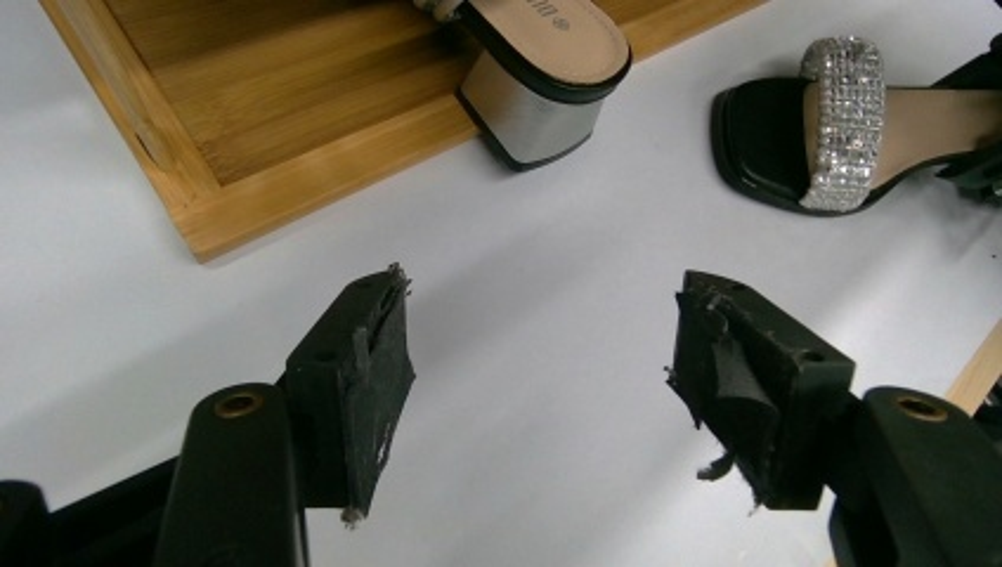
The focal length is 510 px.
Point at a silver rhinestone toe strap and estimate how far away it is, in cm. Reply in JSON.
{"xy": [844, 64], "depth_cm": 26.6}
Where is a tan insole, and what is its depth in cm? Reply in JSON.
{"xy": [941, 124], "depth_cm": 29.5}
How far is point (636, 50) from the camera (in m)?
0.286
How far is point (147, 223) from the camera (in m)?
0.187
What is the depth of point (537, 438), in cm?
20.2
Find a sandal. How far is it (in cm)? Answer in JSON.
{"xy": [823, 135], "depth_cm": 26.1}
